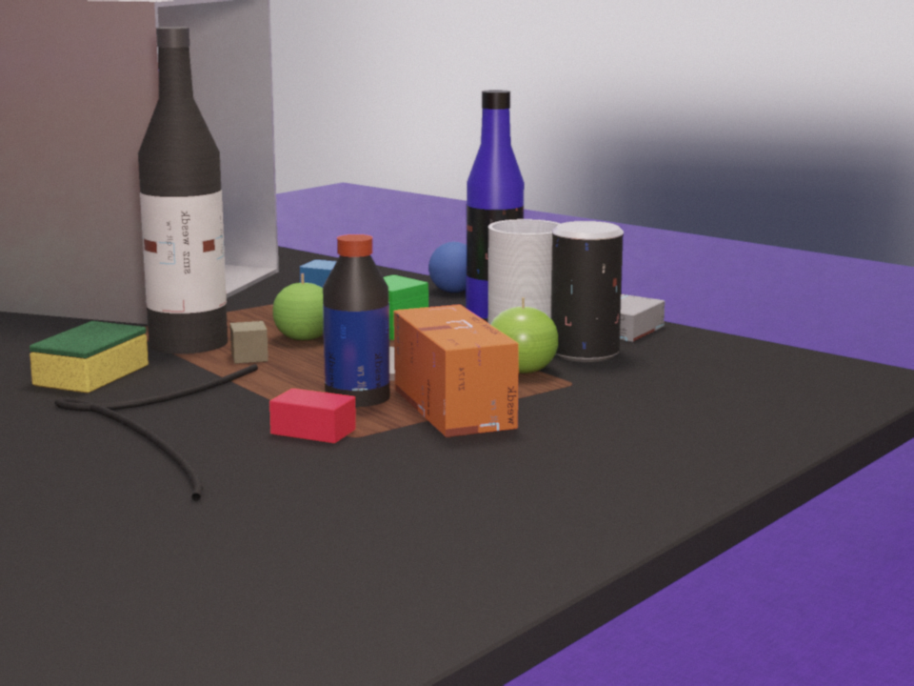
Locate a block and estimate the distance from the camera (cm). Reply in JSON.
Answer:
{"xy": [248, 342], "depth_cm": 134.5}

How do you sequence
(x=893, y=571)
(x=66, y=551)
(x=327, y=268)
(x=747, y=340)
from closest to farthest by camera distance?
(x=66, y=551) < (x=747, y=340) < (x=327, y=268) < (x=893, y=571)

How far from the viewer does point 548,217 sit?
674.8 centimetres

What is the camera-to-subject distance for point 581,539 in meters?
0.954

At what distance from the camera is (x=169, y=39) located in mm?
1322

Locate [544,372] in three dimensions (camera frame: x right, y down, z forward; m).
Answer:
(0.079, 0.026, 1.323)

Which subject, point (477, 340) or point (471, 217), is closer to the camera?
point (477, 340)

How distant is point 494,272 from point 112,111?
0.412 metres

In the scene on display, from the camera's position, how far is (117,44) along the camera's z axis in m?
1.413

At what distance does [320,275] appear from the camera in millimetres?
1565

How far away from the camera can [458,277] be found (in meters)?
1.587

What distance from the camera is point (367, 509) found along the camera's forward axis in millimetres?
1005

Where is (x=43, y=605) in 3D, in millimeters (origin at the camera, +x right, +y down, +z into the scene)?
(-245, 155, 860)

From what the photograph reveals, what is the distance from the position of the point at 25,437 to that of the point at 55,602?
1.025ft

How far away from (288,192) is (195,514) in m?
6.497

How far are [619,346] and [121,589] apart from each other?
24.56 inches

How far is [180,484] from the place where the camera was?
105.0cm

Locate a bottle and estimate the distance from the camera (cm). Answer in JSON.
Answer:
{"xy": [181, 212], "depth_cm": 134.2}
